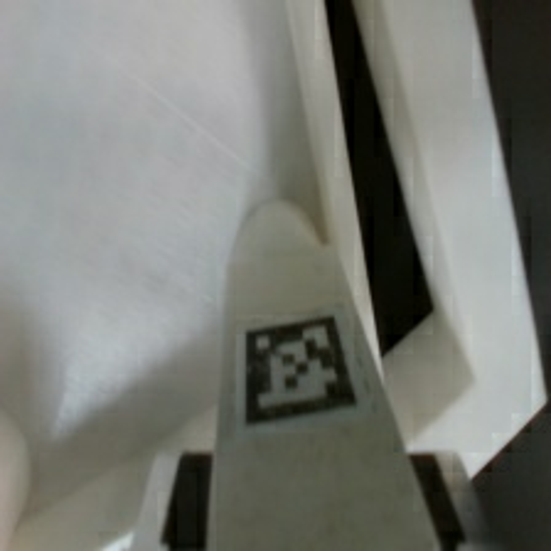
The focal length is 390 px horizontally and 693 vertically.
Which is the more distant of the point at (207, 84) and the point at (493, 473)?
the point at (493, 473)

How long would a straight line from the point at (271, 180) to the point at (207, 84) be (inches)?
0.9 in

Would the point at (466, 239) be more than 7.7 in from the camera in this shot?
no

